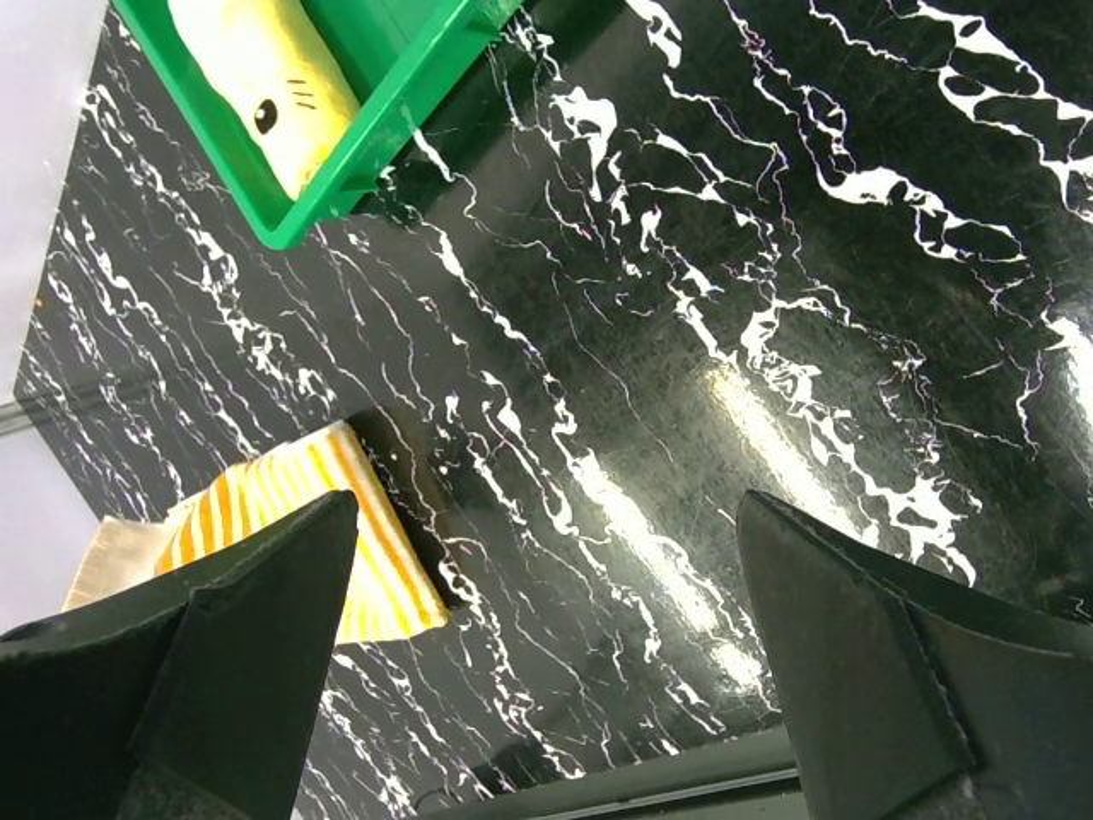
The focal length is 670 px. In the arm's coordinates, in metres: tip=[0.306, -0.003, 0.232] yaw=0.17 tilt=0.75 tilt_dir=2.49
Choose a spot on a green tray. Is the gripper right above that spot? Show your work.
Green tray: at (368, 146)
Spot straight below the gripper: (792, 323)
Offset right in the image ≈ -0.215 m
Offset up in the image ≈ 0.085 m
Image right, in the arm's axes = (cos(yaw), sin(yaw)) = (cos(0.17), sin(0.17)) = (0.986, 0.169)
Image up, in the arm's axes = (-sin(yaw), cos(yaw)) = (-0.169, 0.986)
Move = offset right · image right + offset up · image up = -0.215 · (0.986, 0.169) + 0.085 · (-0.169, 0.986) = (-0.226, 0.047) m
Goal = tip + move = (0.306, -0.003) + (-0.226, 0.047) = (0.080, 0.044) m
Distance to move = √((-0.226)² + 0.047²) = 0.231 m
Lined up (within 0.02 m)? 0.231 ≥ 0.02, so no
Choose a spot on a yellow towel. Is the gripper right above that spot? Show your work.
Yellow towel: at (274, 86)
Spot straight below the gripper: (792, 323)
Offset right in the image ≈ -0.277 m
Offset up in the image ≈ 0.118 m
Image right, in the arm's axes = (cos(yaw), sin(yaw)) = (cos(0.17), sin(0.17)) = (0.986, 0.169)
Image up, in the arm's axes = (-sin(yaw), cos(yaw)) = (-0.169, 0.986)
Move = offset right · image right + offset up · image up = -0.277 · (0.986, 0.169) + 0.118 · (-0.169, 0.986) = (-0.293, 0.070) m
Goal = tip + move = (0.306, -0.003) + (-0.293, 0.070) = (0.013, 0.067) m
Distance to move = √((-0.293)² + 0.070²) = 0.301 m
Lined up (within 0.02 m)? 0.301 ≥ 0.02, so no
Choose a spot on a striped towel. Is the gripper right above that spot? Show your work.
Striped towel: at (291, 487)
Spot straight below the gripper: (792, 323)
Offset right in the image ≈ -0.351 m
Offset up in the image ≈ -0.157 m
Image right, in the arm's axes = (cos(yaw), sin(yaw)) = (cos(0.17), sin(0.17)) = (0.986, 0.169)
Image up, in the arm's axes = (-sin(yaw), cos(yaw)) = (-0.169, 0.986)
Move = offset right · image right + offset up · image up = -0.351 · (0.986, 0.169) + (-0.157) · (-0.169, 0.986) = (-0.320, -0.214) m
Goal = tip + move = (0.306, -0.003) + (-0.320, -0.214) = (-0.014, -0.217) m
Distance to move = √((-0.320)² + (-0.214)²) = 0.385 m
Lined up (within 0.02 m)? 0.385 ≥ 0.02, so no
